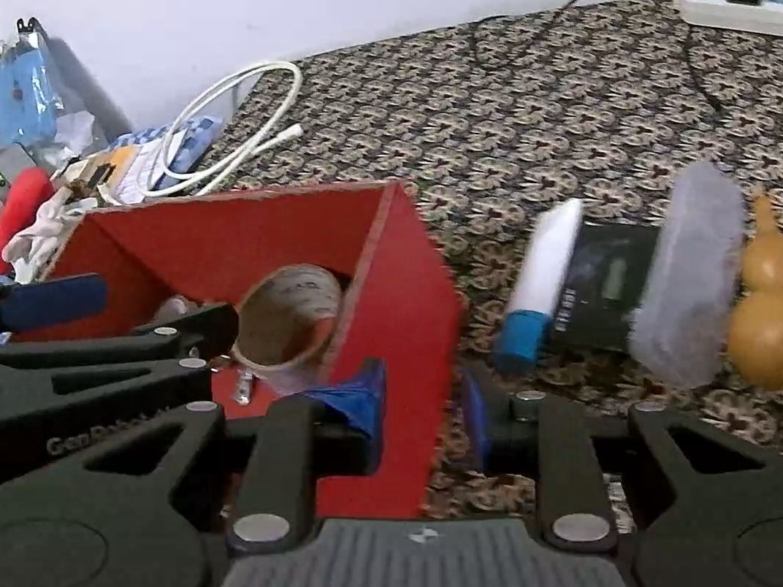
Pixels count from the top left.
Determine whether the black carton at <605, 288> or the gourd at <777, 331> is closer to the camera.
the gourd
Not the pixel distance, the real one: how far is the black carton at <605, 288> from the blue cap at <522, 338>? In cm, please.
approximately 5.9 cm
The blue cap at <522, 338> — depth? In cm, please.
approximately 30.7 cm
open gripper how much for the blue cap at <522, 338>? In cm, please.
approximately 2.6 cm
